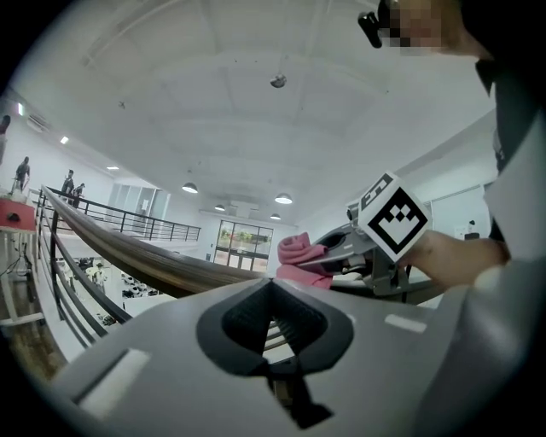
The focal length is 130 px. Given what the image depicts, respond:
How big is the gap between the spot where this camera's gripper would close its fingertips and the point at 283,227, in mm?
6347

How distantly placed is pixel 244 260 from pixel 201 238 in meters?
2.432

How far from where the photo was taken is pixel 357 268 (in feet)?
0.507

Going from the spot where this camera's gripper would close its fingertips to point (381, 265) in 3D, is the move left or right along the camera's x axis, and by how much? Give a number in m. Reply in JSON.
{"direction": "right", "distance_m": 0.128}

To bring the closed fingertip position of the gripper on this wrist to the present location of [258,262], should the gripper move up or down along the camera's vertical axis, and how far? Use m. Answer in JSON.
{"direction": "down", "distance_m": 2.163}

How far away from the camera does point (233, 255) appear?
604.4cm

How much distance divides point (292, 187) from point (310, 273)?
4881 millimetres

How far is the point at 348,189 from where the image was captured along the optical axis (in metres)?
2.169

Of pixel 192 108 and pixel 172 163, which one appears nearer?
pixel 192 108

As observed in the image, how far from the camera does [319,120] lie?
2.104m

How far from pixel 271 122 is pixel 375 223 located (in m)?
3.007

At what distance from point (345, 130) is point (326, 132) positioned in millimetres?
396

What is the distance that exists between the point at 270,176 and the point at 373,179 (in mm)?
3295

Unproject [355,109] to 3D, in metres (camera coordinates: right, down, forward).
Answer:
(1.486, -1.900, 1.638)

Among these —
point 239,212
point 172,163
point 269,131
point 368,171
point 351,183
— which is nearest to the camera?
point 368,171

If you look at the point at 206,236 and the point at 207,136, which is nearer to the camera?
the point at 207,136

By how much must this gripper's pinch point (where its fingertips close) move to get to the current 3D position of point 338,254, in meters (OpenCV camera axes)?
(0.083, -0.003, 0.050)

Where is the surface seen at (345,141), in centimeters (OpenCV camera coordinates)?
(159.4, -162.0, 229.1)

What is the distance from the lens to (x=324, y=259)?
170mm

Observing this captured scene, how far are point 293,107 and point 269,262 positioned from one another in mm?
5971

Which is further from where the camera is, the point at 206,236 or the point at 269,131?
the point at 206,236

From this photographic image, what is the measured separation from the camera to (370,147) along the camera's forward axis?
5.120 ft

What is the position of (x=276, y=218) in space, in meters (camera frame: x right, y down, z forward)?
(0.271, 0.027, 5.807)

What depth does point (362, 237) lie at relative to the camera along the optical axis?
0.147m

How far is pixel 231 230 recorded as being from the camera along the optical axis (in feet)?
20.207

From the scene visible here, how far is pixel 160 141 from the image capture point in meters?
2.724

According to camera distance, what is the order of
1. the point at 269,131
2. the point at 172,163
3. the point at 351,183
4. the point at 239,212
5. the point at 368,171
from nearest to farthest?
the point at 368,171 < the point at 351,183 < the point at 269,131 < the point at 172,163 < the point at 239,212
